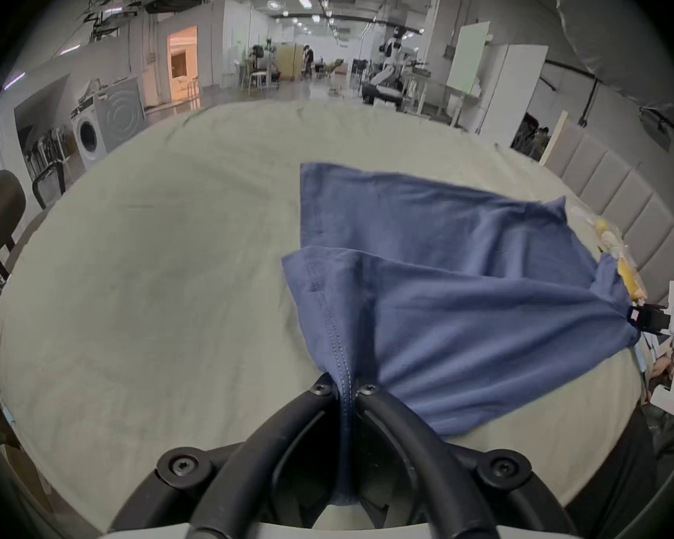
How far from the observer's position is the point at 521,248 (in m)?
0.238

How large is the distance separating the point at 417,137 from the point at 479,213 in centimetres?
34.6

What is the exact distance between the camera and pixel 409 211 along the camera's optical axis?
257mm

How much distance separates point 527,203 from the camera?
1.004ft

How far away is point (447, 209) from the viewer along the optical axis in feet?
0.892

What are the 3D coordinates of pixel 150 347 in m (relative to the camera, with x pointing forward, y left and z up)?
(0.130, 0.147, -0.059)

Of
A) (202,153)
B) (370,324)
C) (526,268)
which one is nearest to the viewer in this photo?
(370,324)

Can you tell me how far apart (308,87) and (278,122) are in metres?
5.619

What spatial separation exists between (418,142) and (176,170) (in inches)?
20.38

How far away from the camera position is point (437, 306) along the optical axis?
0.564ft

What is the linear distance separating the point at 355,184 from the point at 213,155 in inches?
10.48

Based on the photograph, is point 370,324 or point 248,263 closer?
point 370,324

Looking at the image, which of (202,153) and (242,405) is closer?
(242,405)

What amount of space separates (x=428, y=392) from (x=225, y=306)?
163 mm

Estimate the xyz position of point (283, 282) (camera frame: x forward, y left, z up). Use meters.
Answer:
(0.180, 0.043, -0.010)

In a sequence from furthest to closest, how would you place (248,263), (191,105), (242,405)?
1. (191,105)
2. (248,263)
3. (242,405)

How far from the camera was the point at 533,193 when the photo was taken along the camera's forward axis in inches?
17.31

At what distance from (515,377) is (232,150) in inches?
19.75

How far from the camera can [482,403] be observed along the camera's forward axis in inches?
4.99

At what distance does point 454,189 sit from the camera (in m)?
0.307

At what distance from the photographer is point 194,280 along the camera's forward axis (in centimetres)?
17.2

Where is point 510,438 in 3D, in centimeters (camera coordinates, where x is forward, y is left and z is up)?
(10.7, -13.7, -13.4)

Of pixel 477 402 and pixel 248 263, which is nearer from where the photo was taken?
pixel 477 402
